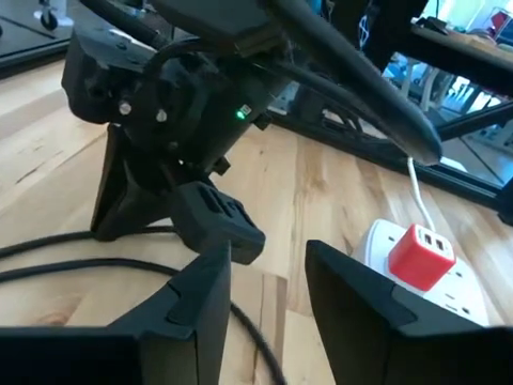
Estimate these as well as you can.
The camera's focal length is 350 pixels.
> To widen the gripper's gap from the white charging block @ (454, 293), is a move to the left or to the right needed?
Left.
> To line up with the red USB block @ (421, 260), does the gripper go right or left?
Right.
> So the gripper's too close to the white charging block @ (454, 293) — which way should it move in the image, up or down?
Up.
